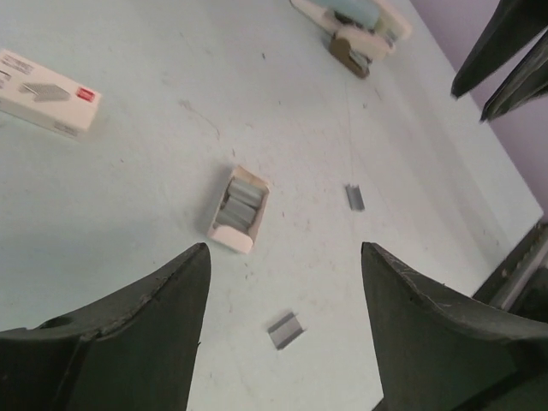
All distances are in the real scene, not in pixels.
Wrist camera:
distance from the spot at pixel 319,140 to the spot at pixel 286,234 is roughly 11.9cm
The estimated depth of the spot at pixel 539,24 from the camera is 19.1cm.
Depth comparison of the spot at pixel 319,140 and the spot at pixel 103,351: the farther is the spot at pixel 319,140.
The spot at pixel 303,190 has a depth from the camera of 32.2cm.
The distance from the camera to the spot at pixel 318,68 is 42.2cm.
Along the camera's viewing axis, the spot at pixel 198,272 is 12.9cm out.
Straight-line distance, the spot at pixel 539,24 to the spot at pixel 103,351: 24.7cm.
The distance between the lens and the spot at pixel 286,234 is 29.0cm.
